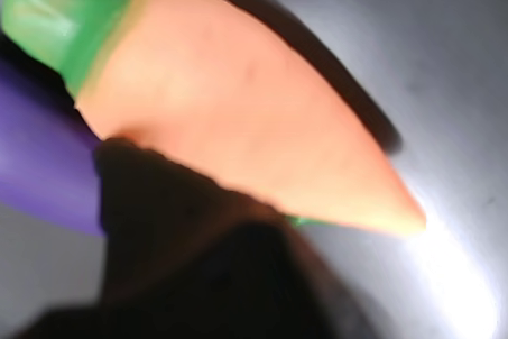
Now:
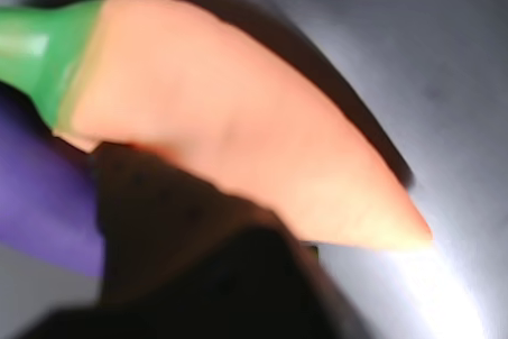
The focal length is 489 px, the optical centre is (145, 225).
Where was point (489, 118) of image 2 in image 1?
[480, 98]
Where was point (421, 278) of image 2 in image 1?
[420, 248]
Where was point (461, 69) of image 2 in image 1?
[451, 51]
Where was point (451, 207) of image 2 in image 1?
[446, 180]
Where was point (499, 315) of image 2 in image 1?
[498, 290]
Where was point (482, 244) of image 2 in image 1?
[478, 217]
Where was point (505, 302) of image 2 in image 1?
[503, 277]
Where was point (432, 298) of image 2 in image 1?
[431, 268]
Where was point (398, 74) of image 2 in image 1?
[392, 55]
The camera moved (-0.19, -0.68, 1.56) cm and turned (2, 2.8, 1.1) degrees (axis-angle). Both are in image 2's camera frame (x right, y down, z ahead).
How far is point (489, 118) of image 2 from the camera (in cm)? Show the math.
Match in image 1: (480, 98)
Lens distortion: too large to triangulate
Depth by eye ≈ 11.1 cm
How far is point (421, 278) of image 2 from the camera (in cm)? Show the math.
Match in image 1: (420, 248)
Lens distortion: too large to triangulate
Depth by eye ≈ 15.3 cm
